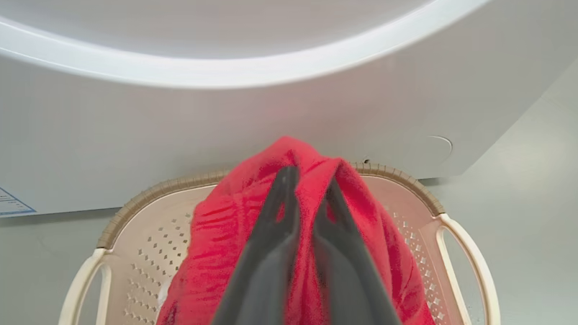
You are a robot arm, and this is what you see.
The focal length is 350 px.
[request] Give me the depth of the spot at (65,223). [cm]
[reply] 40.7 cm.
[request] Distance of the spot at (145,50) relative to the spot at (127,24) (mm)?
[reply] 20 mm.
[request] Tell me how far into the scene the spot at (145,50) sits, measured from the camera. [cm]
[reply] 24.0 cm.
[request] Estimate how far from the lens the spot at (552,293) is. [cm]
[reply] 41.7 cm.
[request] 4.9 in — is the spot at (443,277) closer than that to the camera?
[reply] No.
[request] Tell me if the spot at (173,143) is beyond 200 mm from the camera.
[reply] Yes.
